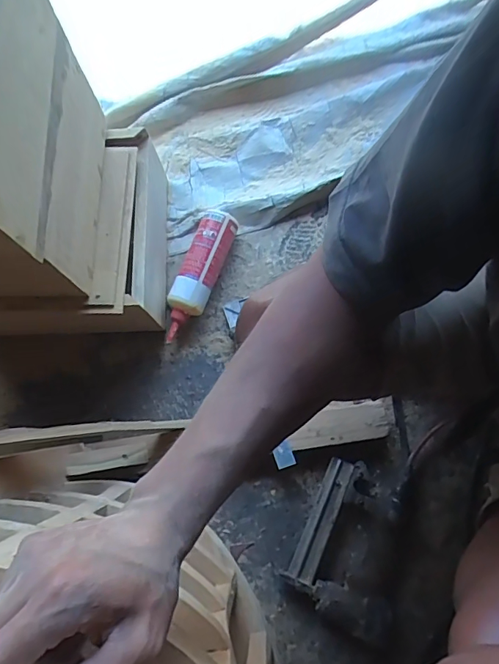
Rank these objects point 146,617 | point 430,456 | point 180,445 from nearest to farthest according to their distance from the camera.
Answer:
point 146,617, point 180,445, point 430,456

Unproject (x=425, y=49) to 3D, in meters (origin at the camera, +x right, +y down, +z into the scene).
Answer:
(0.332, -0.533, 0.879)

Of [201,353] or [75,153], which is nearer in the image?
[75,153]

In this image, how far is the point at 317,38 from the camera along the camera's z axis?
35.86 inches

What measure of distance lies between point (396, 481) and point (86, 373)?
550mm

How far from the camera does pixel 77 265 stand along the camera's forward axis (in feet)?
2.140

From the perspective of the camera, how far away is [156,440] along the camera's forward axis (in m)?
0.756

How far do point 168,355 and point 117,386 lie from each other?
0.340 ft

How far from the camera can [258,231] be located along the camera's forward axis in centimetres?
84.9

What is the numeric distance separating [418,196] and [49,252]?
0.421m

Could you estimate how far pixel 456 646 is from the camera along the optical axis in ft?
1.192

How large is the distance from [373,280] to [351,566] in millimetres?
573

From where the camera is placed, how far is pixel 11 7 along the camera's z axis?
44.9 cm

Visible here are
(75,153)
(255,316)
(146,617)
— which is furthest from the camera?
(75,153)

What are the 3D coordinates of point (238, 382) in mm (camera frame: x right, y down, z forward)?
(-8, 37, 334)

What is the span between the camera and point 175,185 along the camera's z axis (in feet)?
2.898

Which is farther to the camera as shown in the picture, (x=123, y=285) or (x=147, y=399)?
(x=147, y=399)

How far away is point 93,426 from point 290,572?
0.378 metres

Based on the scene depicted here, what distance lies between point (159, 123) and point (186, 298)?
1.211 ft

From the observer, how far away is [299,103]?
0.887m

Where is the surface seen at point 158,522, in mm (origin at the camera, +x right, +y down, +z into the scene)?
(-56, 119, 291)

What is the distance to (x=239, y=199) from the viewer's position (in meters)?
0.855

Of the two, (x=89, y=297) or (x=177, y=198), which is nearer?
(x=89, y=297)
